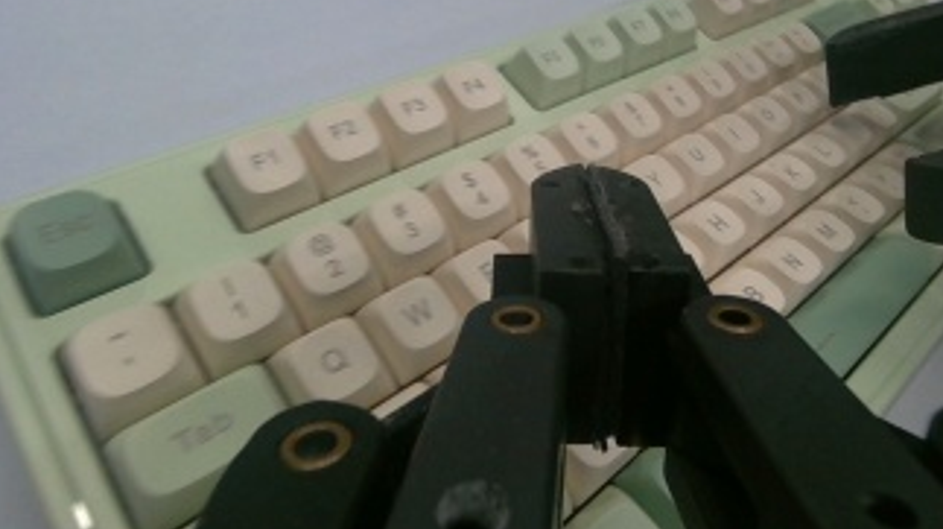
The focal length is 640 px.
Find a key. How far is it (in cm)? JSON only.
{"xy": [126, 358], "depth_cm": 10.6}
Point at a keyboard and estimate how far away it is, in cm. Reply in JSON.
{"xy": [237, 279], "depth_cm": 11.9}
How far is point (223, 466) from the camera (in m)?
0.101
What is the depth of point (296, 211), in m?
0.139
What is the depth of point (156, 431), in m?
0.102
